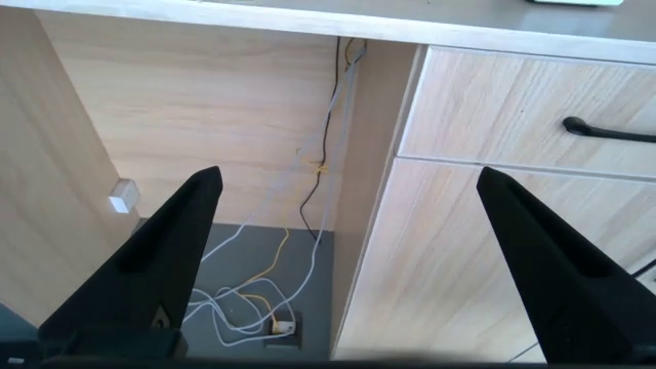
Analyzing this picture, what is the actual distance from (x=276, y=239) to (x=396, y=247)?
0.739 meters

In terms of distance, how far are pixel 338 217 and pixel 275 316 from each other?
34.9 cm

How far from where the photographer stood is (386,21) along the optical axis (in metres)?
0.271

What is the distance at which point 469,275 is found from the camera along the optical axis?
547 mm

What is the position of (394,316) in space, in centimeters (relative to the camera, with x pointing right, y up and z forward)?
(13.0, -23.8, 67.3)

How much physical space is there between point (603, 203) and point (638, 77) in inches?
6.89

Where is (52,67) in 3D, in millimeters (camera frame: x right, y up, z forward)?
(-640, 296, 809)

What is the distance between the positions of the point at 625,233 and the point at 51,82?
113.9 centimetres

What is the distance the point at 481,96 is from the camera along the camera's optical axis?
31.8 cm

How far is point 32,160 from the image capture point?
772mm

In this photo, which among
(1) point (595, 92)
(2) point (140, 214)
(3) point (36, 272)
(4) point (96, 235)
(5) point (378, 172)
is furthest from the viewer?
(2) point (140, 214)

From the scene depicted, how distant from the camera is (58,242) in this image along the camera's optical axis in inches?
33.87

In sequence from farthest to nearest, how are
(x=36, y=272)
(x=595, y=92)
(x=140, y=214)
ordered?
(x=140, y=214)
(x=36, y=272)
(x=595, y=92)

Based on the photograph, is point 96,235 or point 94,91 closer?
point 94,91

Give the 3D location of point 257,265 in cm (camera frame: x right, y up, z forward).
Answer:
(-22.4, -23.5, 112.1)

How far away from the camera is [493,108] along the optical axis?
32.7 centimetres

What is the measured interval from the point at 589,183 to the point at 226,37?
725 millimetres

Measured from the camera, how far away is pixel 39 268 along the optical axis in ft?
2.673

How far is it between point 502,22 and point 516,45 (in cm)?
2.2

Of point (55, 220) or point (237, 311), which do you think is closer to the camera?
point (55, 220)

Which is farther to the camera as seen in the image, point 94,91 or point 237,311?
point 237,311

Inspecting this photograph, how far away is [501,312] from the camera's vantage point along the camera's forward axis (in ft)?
2.085

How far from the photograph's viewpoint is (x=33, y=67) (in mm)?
763
